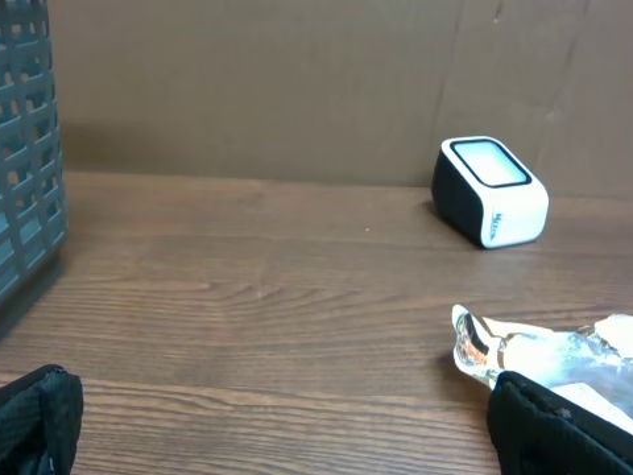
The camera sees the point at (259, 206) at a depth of 22 inches.
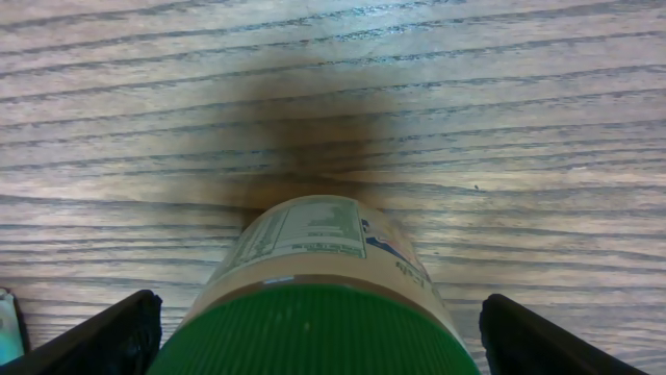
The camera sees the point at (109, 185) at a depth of 5 inches.
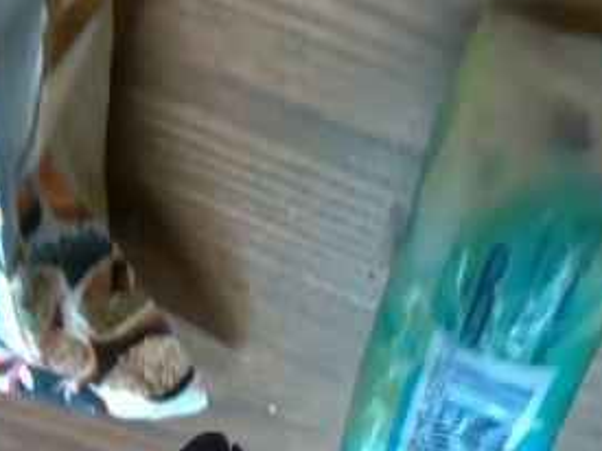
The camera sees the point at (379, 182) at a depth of 6 inches.
